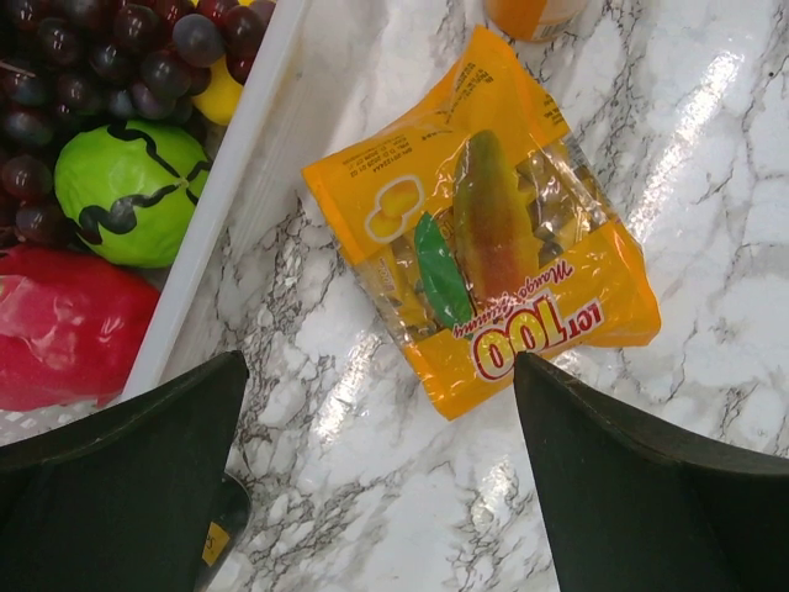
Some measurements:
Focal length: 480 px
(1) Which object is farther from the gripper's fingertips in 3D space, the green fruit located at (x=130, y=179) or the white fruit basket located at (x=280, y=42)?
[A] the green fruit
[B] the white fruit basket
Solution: A
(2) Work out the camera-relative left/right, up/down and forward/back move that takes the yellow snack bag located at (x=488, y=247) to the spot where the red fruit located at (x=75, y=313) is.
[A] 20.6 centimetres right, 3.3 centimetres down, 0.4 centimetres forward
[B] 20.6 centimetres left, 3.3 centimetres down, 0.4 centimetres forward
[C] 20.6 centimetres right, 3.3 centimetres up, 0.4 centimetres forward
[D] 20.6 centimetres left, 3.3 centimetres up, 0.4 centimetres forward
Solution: B
